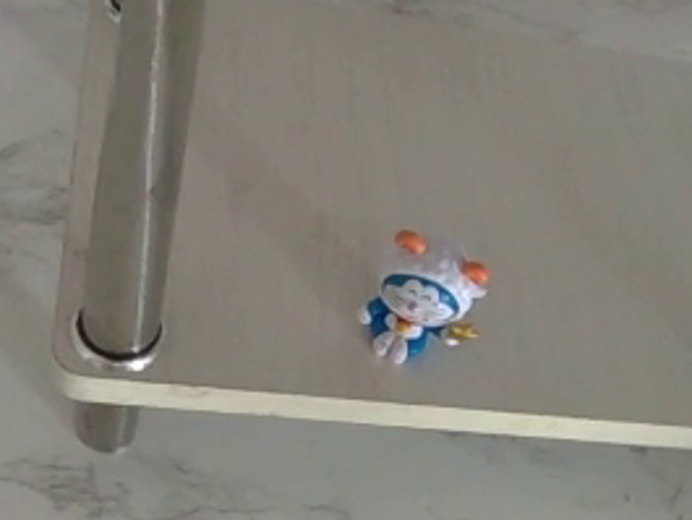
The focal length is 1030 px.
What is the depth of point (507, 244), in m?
0.39
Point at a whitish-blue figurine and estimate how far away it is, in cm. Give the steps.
Pixel: (429, 288)
Opposite edges: (400, 365), (454, 245)
Span in the image = sqrt((454 - 400)^2 + (365 - 245)^2) = 132 px
Real span: about 4.5 cm
Depth = focal length * real span / span in the image = 1030 * 4.5 / 132 = 35.1 cm
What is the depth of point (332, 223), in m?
0.38
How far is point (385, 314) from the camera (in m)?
0.34
